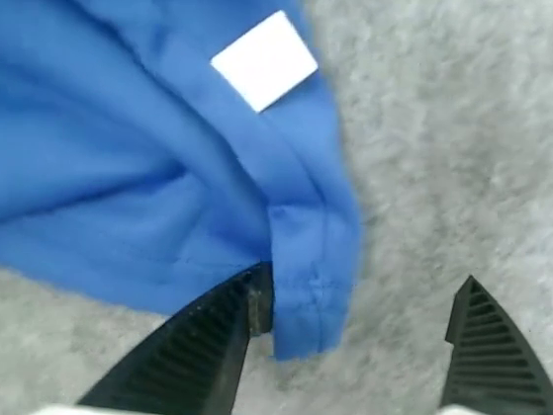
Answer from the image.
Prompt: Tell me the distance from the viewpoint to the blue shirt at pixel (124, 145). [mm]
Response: 108mm.

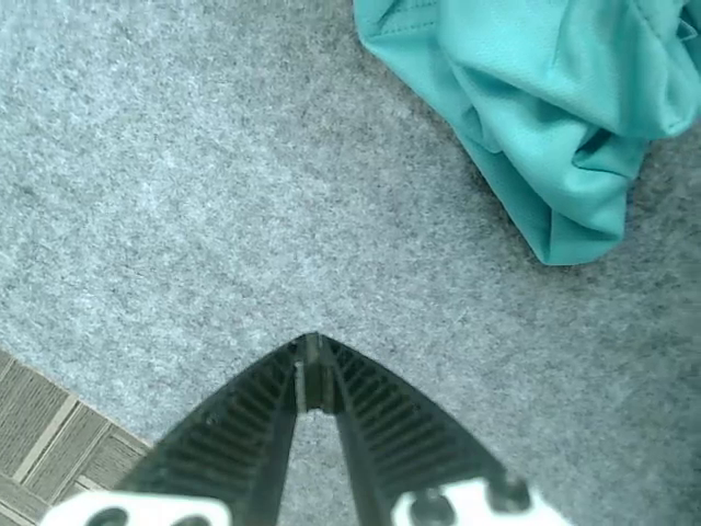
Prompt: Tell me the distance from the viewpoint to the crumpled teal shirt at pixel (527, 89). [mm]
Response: 161mm.

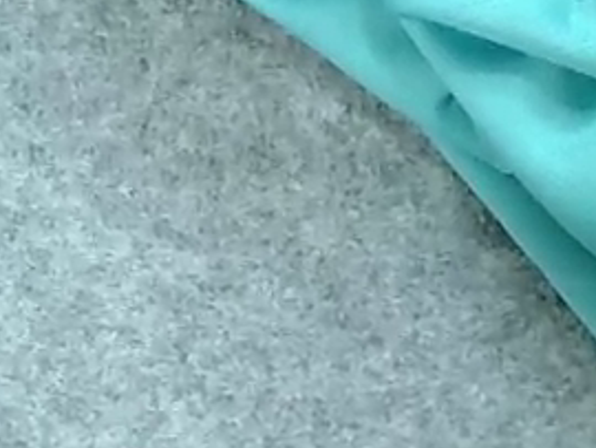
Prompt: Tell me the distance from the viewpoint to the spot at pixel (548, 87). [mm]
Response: 178mm.

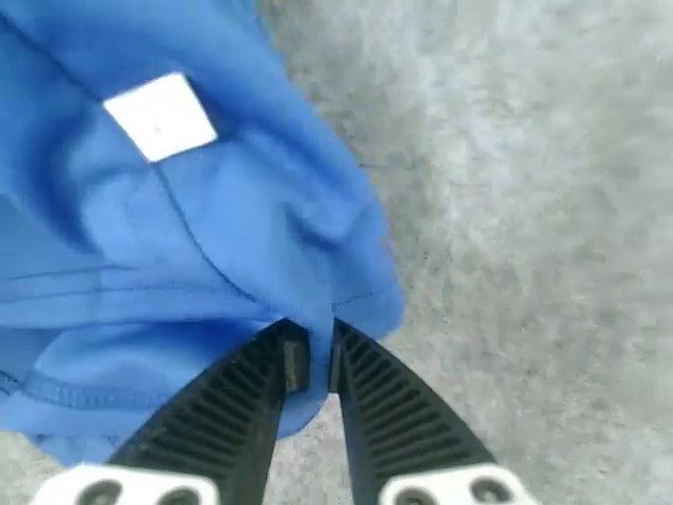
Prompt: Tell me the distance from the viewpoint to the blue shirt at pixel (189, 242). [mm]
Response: 134mm.

